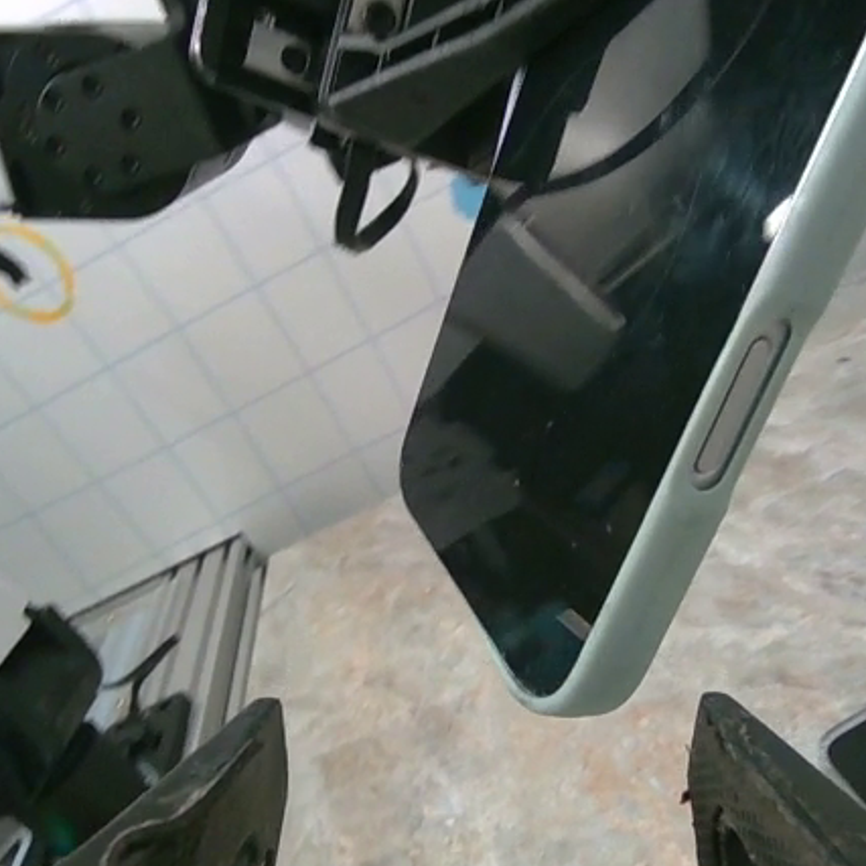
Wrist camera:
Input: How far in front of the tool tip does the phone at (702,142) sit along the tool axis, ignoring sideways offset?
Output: That'd be 3.1 cm.
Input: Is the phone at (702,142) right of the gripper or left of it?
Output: It's right for the phone at (702,142).
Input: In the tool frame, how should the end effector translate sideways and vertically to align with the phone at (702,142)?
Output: Move the gripper 2.5 cm right and 6.4 cm up.
